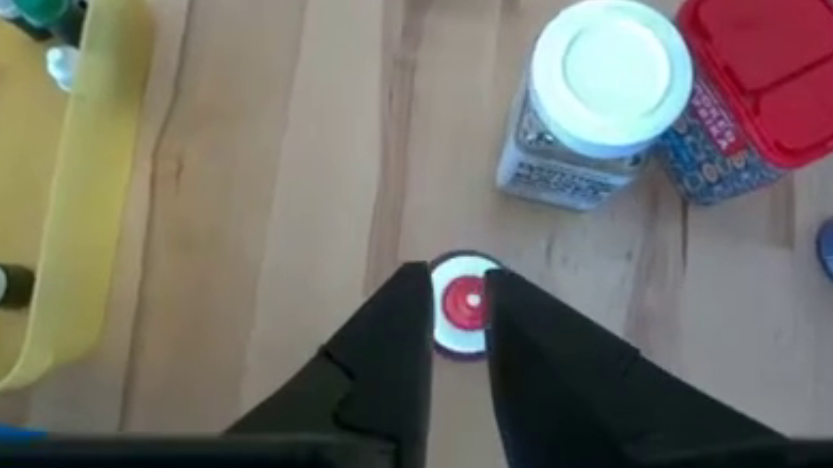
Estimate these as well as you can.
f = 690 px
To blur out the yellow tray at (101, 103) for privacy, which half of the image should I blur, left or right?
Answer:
left
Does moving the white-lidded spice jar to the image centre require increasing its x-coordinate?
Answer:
no
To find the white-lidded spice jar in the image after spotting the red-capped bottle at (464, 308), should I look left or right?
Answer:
right
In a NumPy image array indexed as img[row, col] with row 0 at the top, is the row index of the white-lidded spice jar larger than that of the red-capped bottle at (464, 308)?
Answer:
no
